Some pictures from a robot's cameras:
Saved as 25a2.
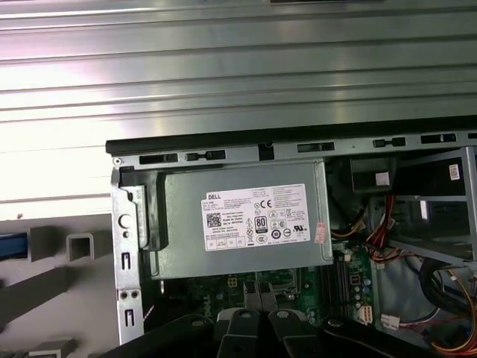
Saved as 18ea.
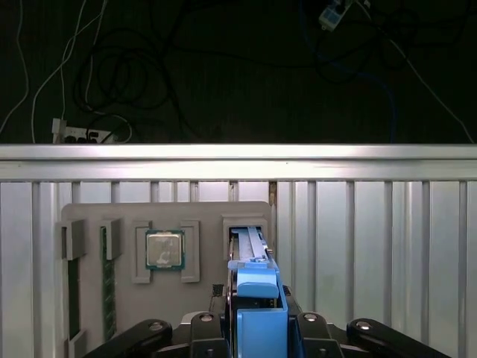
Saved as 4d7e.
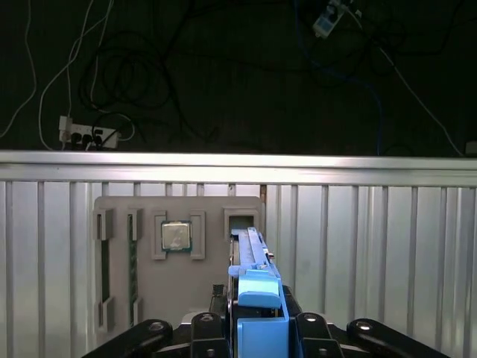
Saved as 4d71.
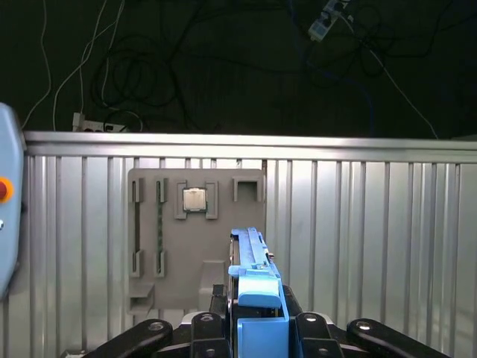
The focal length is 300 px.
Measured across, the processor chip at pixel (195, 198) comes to 0.03 meters.
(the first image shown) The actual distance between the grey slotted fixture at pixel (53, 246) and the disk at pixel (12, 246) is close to 0.06 meters.
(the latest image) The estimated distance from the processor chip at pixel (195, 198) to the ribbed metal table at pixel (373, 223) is 0.29 meters.
